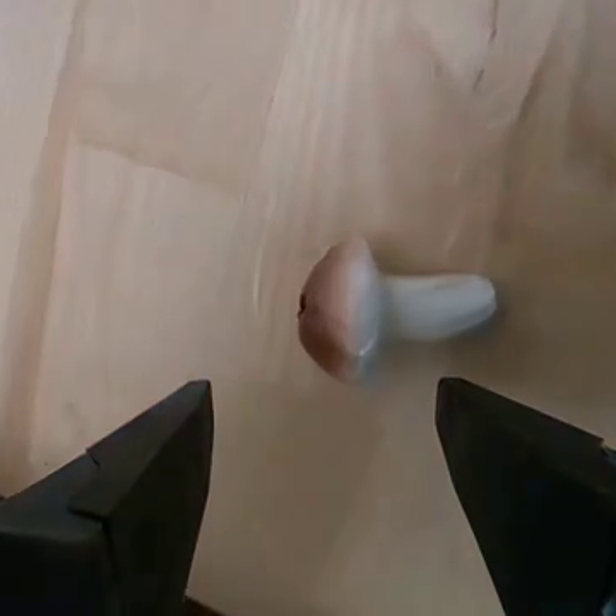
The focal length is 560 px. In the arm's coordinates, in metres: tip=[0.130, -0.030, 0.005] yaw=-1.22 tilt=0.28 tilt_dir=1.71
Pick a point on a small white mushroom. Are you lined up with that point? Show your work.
Small white mushroom: pixel (379, 315)
Spot straight below the gripper: (340, 370)
Gap right in the picture ≈ 0.010 m
Gap up in the picture ≈ 0.019 m
Picture right, in the arm's axes = (cos(yaw), sin(yaw)) = (cos(-1.22), sin(-1.22)) = (0.344, -0.939)
Picture up, in the arm's axes = (-sin(yaw), cos(yaw)) = (0.939, 0.344)
Move = gap right × picture right + gap up × picture up = 0.010 × (0.344, -0.939) + 0.019 × (0.939, 0.344) = (0.021, -0.003) m
New position = tip + move = (0.130, -0.030) + (0.021, -0.003) = (0.151, -0.033) m
Distance to move = √(0.021² + (-0.003)²) = 0.021 m
Lined up (within 0.02 m)? 0.021 ≥ 0.02, so no
